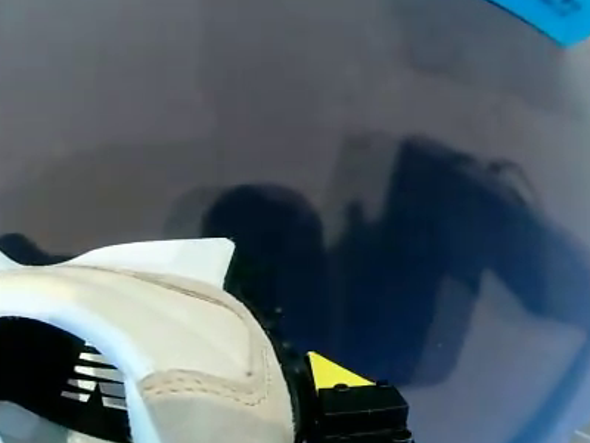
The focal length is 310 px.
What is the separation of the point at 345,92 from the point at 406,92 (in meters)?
0.05

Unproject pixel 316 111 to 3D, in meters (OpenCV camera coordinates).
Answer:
(0.014, -0.071, 0.193)

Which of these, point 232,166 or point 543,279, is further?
point 543,279

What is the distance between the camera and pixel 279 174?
18.6 centimetres

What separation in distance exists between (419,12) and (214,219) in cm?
25.4

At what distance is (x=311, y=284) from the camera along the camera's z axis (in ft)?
0.61

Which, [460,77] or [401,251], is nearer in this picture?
[401,251]

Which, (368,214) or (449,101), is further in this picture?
(449,101)

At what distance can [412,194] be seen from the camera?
0.670 ft

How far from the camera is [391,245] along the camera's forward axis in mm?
199

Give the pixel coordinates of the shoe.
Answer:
(157, 322)

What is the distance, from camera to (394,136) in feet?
0.67

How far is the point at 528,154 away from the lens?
9.39 inches

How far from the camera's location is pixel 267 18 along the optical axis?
190 mm

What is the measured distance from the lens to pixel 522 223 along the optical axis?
0.755 feet

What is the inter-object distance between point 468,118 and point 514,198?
0.08 meters

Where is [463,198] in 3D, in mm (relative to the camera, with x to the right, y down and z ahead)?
(130, -19, 214)

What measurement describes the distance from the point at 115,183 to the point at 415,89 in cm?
22.0
